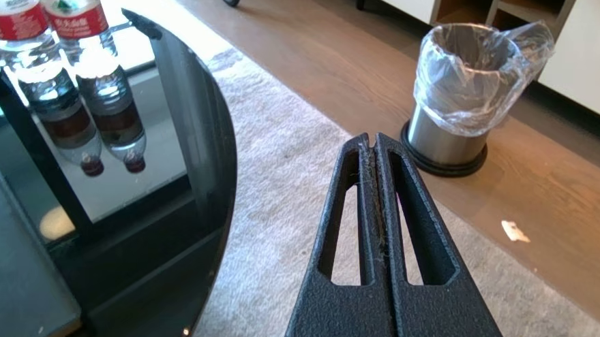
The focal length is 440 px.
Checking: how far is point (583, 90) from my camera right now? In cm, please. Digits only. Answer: 108.5
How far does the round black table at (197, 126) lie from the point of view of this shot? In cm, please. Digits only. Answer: 53.2
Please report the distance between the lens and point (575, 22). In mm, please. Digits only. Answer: 1025
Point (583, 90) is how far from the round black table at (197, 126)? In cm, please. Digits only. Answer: 102.2
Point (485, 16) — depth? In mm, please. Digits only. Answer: 1351
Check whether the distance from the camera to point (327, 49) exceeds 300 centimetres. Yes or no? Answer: No
